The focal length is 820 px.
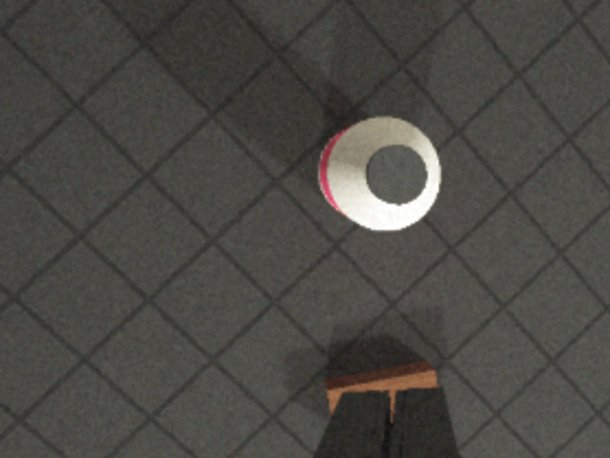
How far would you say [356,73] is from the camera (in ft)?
1.851

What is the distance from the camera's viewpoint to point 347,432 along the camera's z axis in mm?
116

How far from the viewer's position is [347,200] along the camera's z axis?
1.488 ft

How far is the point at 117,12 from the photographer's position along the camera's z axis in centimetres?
55.6

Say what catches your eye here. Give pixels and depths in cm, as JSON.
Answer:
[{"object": "bottle", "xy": [380, 174], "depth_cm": 41.4}]

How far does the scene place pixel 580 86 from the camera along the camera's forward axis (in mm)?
570

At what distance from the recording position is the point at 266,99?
0.563 meters
